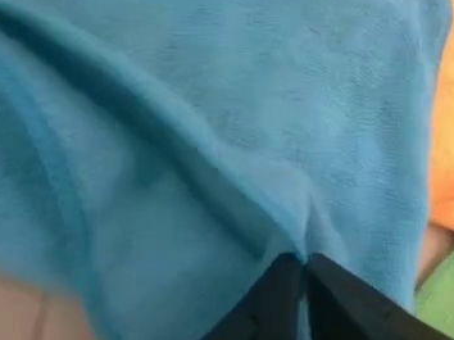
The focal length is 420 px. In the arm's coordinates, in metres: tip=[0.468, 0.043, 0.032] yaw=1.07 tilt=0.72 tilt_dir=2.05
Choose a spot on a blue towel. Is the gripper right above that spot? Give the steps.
Blue towel: at (298, 235)
Where the gripper would land: (255, 270)
Gap right in the picture: about 0.001 m
Gap up in the picture: about 0.009 m
Picture right, in the arm's axes = (cos(yaw), sin(yaw)) = (cos(1.07), sin(1.07)) = (0.480, 0.877)
Picture up, in the arm's axes = (-sin(yaw), cos(yaw)) = (-0.877, 0.480)
Move = gap right * picture right + gap up * picture up = 0.001 * (0.480, 0.877) + 0.009 * (-0.877, 0.480) = (-0.007, 0.005) m
Target = tip + move = (0.468, 0.043) + (-0.007, 0.005) = (0.461, 0.048) m
Length of the move = sqrt((-0.007)^2 + 0.005^2) = 0.009 m
Lined up (within 0.02 m)? 0.009 < 0.02, so yes
